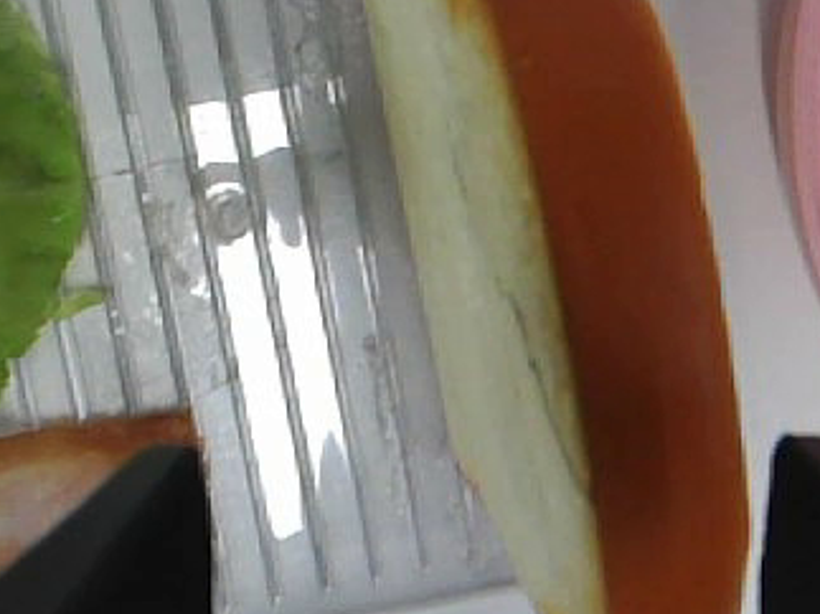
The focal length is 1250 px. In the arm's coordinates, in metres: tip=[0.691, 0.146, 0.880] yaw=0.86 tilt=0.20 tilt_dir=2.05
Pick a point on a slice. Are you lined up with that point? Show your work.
Slice: pixel (534, 115)
Where the gripper would land: (421, 242)
Error right in the picture ≈ 0.006 m
Error up in the picture ≈ 0.039 m
Picture right, in the arm's axes = (cos(yaw), sin(yaw)) = (cos(0.86), sin(0.86)) = (0.652, 0.758)
Picture up, in the arm's axes = (-sin(yaw), cos(yaw)) = (-0.758, 0.652)
Move = error right × picture right + error up × picture up = 0.006 × (0.652, 0.758) + 0.039 × (-0.758, 0.652) = (-0.026, 0.030) m
Target = tip + move = (0.691, 0.146) + (-0.026, 0.030) = (0.665, 0.176) m
Length of the move = √((-0.026)² + 0.030²) = 0.040 m
Lined up (within 0.02 m)? 0.040 ≥ 0.02, so no
